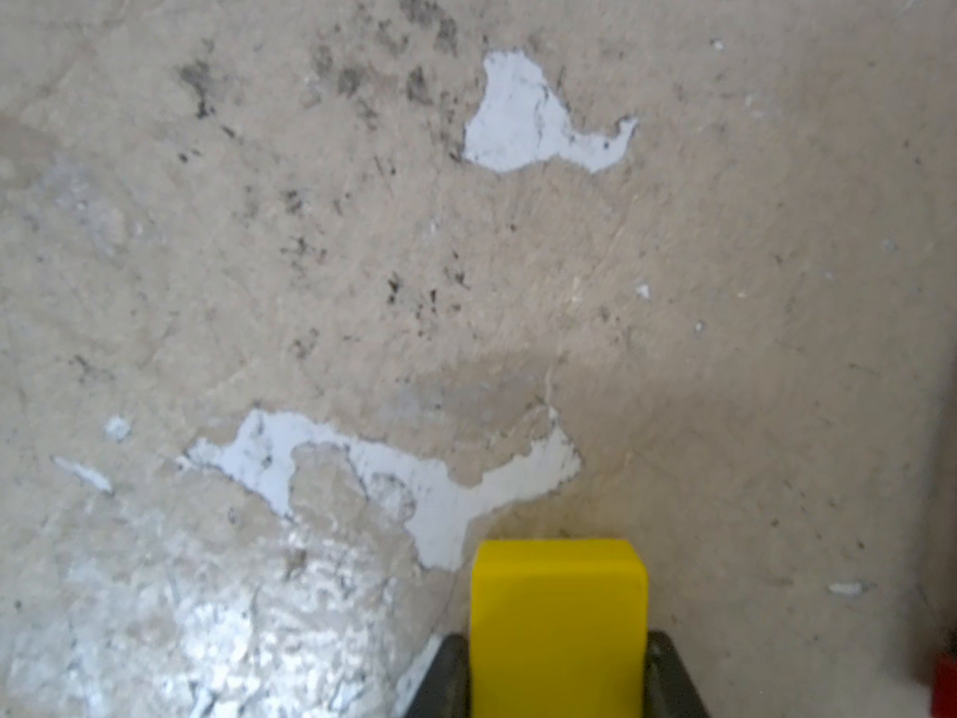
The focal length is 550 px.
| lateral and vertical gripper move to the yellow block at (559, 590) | Right: 0.3 centimetres, then up: 1.9 centimetres. |
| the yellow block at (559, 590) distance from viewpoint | 8.5 centimetres. |
